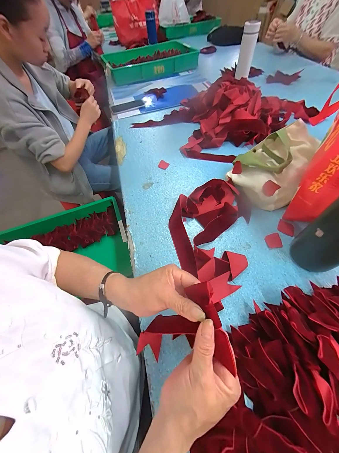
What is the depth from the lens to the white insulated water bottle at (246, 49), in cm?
81.1
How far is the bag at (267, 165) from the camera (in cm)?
45.7
